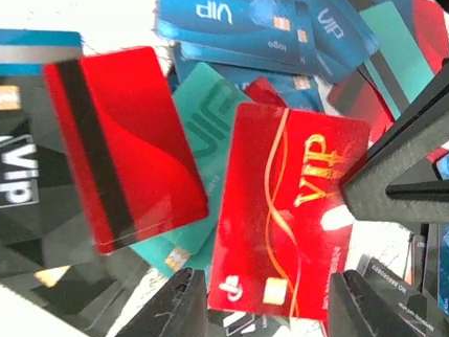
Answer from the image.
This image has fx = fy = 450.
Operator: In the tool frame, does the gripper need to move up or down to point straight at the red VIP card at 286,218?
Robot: down
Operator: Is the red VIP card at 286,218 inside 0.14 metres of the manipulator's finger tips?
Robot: Yes
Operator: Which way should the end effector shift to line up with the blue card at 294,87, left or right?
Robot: right
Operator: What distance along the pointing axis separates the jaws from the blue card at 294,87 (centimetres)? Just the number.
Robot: 18.1
